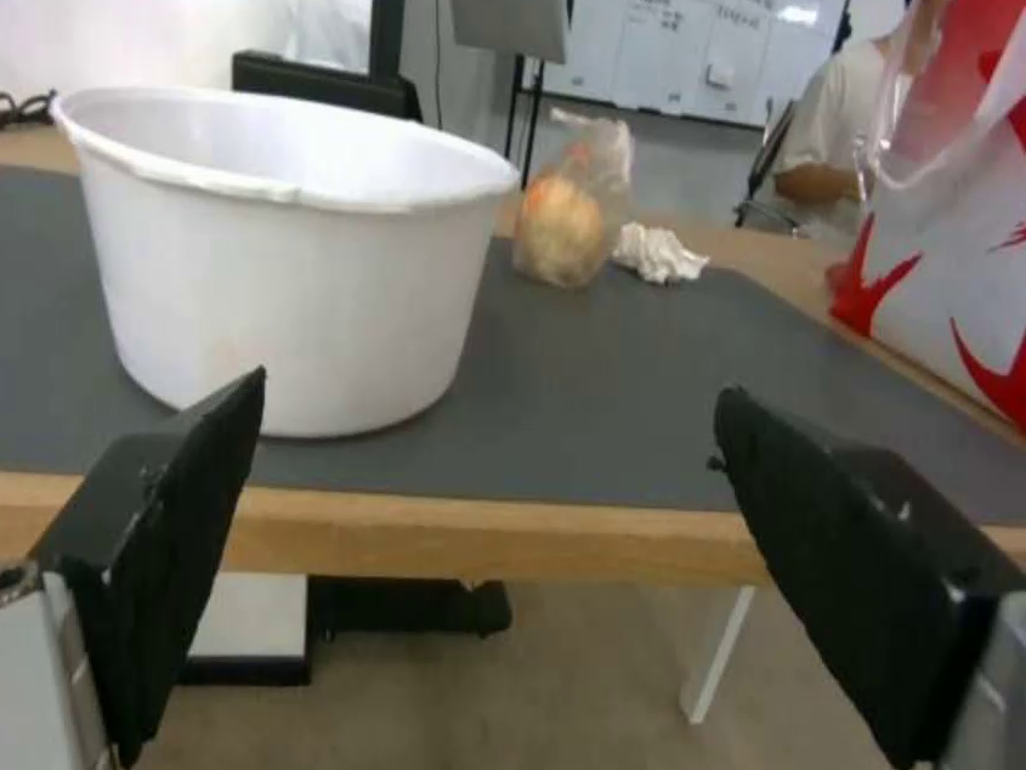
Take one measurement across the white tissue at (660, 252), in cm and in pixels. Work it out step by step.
Actual size ≈ 4.9 cm
Opposite edges: (645, 278), (673, 232)
Size in pixels = sqrt((673 - 645)^2 + (278 - 232)^2) = 54 px
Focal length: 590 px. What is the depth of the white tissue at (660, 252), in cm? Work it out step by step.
Depth = focal length * actual size / size in pixels = 590 * 4.9 / 54 = 53.5 cm
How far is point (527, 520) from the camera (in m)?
0.269
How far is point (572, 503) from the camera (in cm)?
28.2
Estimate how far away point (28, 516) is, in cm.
23.2
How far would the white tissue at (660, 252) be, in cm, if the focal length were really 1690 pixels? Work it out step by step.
Depth = focal length * actual size / size in pixels = 1690 * 4.9 / 54 = 153.4 cm
